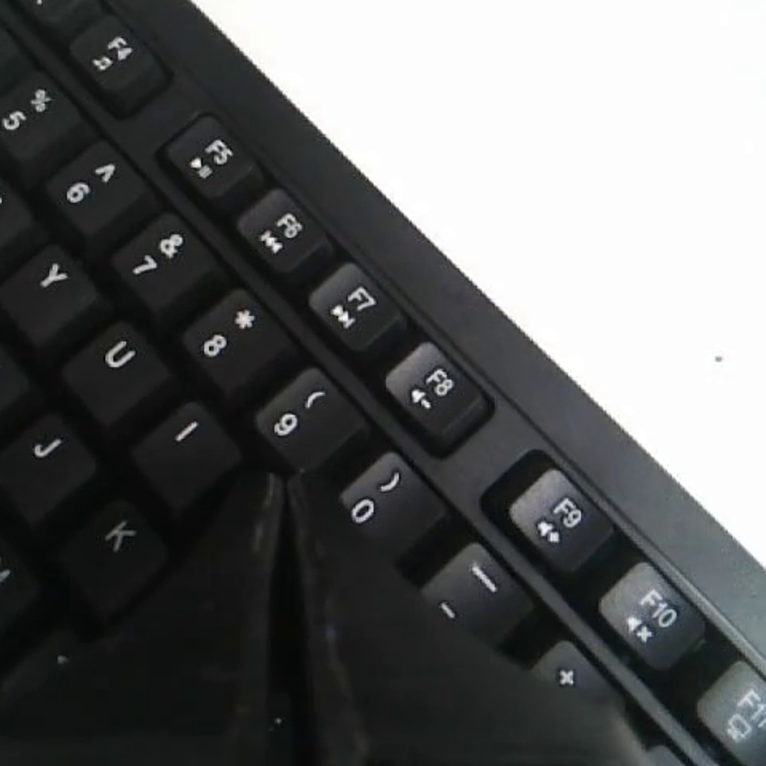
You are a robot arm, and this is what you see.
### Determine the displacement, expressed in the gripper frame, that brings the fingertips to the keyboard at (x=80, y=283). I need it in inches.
left 1.4; up 1.4; forward 1.3

